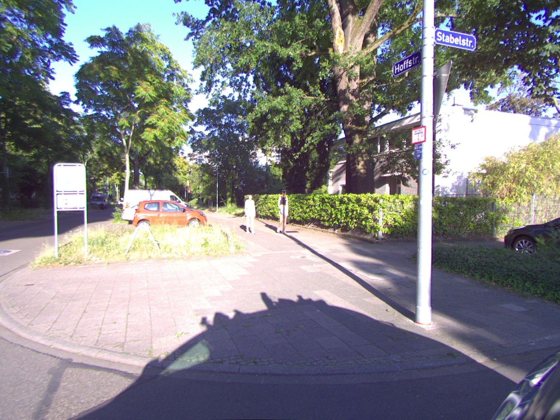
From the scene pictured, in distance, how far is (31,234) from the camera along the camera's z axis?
47.2 ft

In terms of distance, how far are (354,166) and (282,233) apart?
4537 millimetres

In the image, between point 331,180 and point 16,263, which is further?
point 331,180

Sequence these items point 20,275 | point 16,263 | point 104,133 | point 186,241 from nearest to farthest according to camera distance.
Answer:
point 20,275, point 16,263, point 186,241, point 104,133

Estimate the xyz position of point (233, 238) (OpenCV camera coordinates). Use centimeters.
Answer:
(-153, 89, 1129)

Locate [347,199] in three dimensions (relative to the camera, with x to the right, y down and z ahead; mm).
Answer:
(2529, -384, 13277)

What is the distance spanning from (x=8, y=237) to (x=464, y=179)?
69.2 ft

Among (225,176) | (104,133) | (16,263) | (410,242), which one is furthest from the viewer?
(225,176)

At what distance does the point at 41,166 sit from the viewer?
40655 millimetres

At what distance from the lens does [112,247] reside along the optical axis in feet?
30.9

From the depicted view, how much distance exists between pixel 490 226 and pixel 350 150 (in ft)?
19.1

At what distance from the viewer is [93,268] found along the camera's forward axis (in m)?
7.44

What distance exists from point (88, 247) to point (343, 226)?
31.1 feet

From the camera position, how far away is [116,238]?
1053 centimetres

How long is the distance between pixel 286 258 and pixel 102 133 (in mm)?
24075

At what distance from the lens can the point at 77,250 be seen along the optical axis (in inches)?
348

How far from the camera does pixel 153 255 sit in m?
8.94

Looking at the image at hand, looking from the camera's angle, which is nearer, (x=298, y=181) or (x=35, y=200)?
(x=298, y=181)

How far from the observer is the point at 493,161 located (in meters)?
14.9

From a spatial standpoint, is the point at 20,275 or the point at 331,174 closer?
the point at 20,275

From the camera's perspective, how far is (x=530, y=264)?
6.78 metres

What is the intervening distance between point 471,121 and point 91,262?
61.4ft

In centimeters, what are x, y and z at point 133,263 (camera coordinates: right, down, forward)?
(-349, 122, 808)
